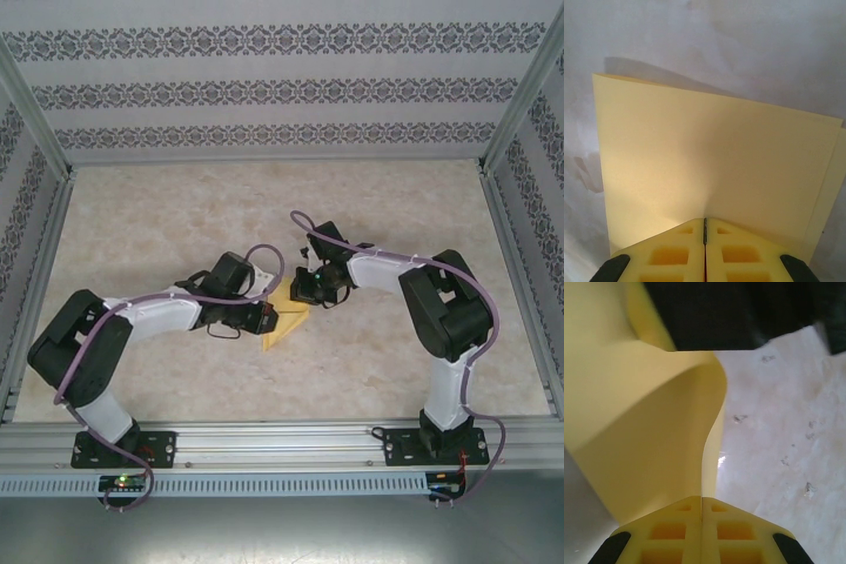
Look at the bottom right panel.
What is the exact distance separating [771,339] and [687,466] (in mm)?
82

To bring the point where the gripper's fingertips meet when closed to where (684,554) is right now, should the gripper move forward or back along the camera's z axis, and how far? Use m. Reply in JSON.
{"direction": "back", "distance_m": 0.039}

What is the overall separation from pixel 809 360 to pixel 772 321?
5.58 inches

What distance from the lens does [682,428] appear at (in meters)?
0.133

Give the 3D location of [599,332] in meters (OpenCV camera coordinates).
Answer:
(-0.051, -0.044, 0.111)

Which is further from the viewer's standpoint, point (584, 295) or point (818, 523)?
point (818, 523)

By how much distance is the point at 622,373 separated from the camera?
116mm

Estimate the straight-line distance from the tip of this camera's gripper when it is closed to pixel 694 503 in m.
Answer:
0.012

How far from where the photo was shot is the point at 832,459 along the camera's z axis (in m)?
0.215

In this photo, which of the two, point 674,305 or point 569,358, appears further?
point 569,358

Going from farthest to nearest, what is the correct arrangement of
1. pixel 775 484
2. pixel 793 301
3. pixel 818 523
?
pixel 818 523, pixel 775 484, pixel 793 301

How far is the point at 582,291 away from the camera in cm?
10.7

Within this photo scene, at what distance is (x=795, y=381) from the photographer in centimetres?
19.1

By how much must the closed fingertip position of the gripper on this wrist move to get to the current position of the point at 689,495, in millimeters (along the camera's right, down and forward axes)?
(-7, 7, 40)

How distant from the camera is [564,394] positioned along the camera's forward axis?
0.103 m

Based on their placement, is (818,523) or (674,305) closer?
(674,305)

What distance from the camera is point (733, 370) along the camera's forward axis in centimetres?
15.6

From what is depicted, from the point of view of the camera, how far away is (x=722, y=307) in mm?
77

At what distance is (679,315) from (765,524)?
0.250ft

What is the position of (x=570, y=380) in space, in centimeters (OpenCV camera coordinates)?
(-6.1, -2.0, 10.4)

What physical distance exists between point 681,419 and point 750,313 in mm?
72

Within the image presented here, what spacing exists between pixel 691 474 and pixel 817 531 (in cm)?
13.9

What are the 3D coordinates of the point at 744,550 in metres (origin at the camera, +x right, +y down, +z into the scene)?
(0.010, 0.033, 0.058)

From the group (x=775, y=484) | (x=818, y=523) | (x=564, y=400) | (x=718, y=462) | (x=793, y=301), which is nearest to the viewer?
(x=793, y=301)

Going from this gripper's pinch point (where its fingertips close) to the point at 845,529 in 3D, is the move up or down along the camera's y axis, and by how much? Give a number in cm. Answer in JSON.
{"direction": "down", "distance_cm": 6.8}

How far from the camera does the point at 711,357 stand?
14.5 centimetres

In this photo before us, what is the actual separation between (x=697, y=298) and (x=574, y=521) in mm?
107
